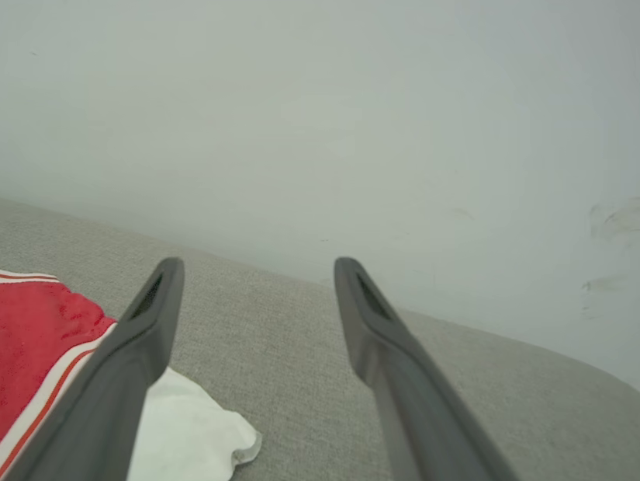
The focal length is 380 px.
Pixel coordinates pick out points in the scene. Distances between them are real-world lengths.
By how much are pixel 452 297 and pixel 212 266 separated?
0.37 metres

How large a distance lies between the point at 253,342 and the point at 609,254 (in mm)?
495

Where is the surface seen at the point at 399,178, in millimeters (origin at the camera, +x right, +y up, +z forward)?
(102, 83, 528)

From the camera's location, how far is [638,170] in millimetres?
498

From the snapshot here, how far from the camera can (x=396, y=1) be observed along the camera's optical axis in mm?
451

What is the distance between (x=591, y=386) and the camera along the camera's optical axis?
1.253 feet

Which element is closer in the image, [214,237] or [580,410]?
[580,410]

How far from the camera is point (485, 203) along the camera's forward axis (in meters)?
0.53

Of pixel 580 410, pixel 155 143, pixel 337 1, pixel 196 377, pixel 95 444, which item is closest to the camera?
pixel 95 444

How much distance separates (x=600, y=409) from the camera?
34.8cm

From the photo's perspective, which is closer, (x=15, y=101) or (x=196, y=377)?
(x=196, y=377)

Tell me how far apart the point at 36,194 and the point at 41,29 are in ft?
0.88

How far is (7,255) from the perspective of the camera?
29.5 cm

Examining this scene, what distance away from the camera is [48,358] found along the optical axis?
210 millimetres

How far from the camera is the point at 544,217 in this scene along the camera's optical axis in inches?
20.90

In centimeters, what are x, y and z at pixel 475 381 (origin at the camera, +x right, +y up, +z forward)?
(12.4, -11.5, 32.7)

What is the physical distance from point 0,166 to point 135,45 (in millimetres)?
353
